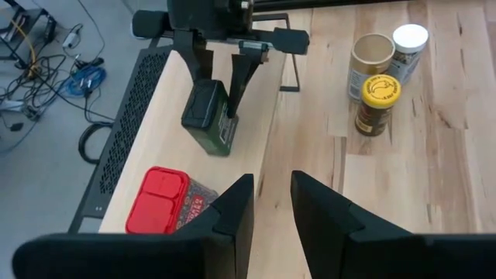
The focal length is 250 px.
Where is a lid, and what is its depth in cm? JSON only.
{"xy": [381, 89], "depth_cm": 33.8}
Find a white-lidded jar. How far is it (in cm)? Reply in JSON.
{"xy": [411, 35], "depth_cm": 36.0}
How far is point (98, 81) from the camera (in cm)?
176.3
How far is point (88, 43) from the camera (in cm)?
199.8
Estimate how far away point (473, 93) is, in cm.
41.0
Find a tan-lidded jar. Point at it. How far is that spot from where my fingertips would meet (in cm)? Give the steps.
Where the fingertips would meet: pixel (273, 185), depth ≈ 11.0 cm
Tan-lidded jar: pixel (373, 51), depth ≈ 36.6 cm
Forward = object depth − fingertip depth = 36.6 − 11.0 = 25.6 cm
Right of the fingertips ≈ 17.1 cm
Down from the fingertips ≈ -15.2 cm
Total distance = √(forward² + right² + down²) = √(25.6² + 17.1² + (-15.2)²) = 34.3 cm
